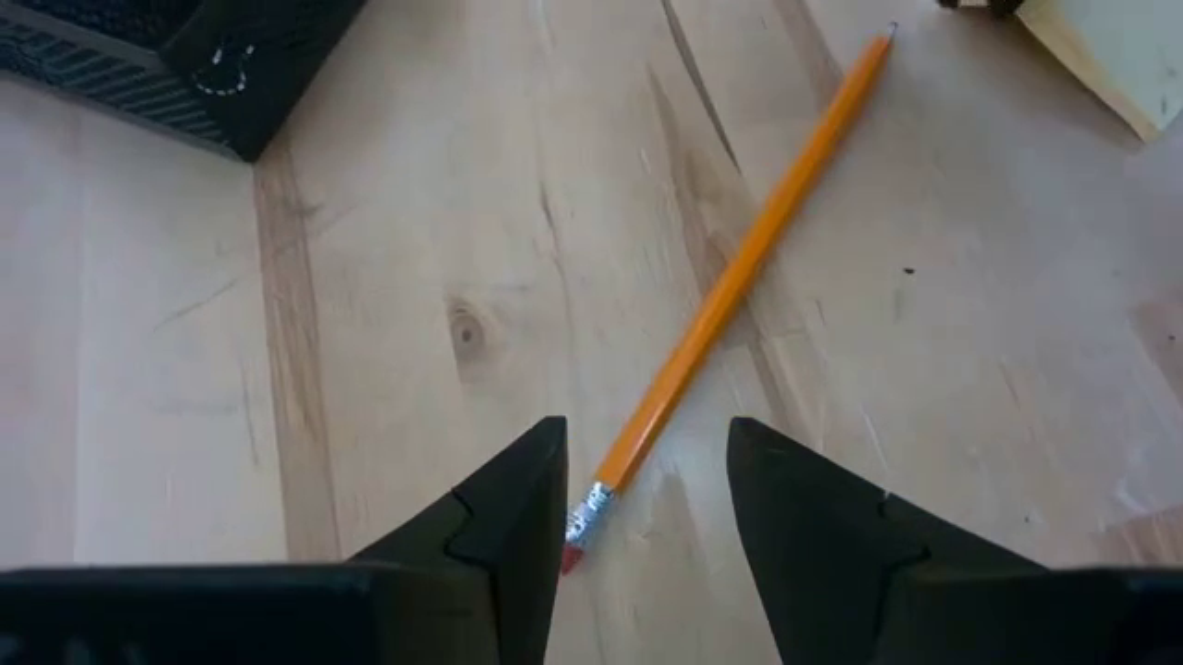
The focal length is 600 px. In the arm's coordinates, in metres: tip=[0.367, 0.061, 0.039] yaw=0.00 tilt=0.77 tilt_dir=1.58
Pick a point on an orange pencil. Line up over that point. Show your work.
Orange pencil: pixel (655, 409)
Where the gripper would land: (643, 476)
Gap right in the picture ~ 0.003 m
Gap up in the picture ~ 0.015 m
Picture right, in the arm's axes = (cos(yaw), sin(yaw)) = (cos(0.00), sin(0.00)) = (1.000, 0.000)
Picture up, in the arm's axes = (-sin(yaw), cos(yaw)) = (0.000, 1.000)
Move = gap right * picture right + gap up * picture up = 0.003 * (1.000, 0.000) + 0.015 * (0.000, 1.000) = (0.003, 0.015) m
Target = tip + move = (0.367, 0.061) + (0.003, 0.015) = (0.370, 0.076) m
Distance to move = sqrt(0.003**2 + 0.015**2) = 0.015 m
Already lined up (within 0.02 m)? 0.015 < 0.02, so yes
